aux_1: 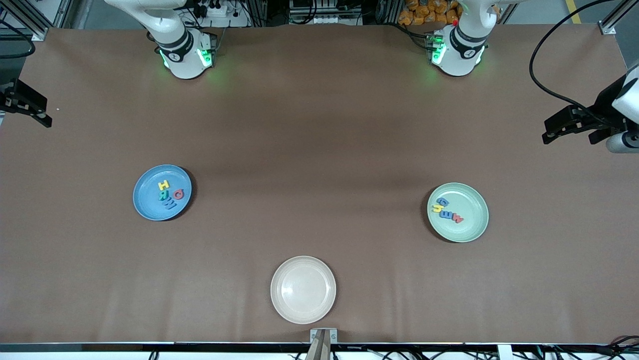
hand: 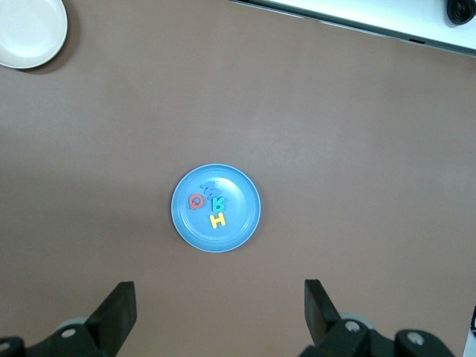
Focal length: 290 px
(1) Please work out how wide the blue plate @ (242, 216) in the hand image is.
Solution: It's about 19.9 cm across.
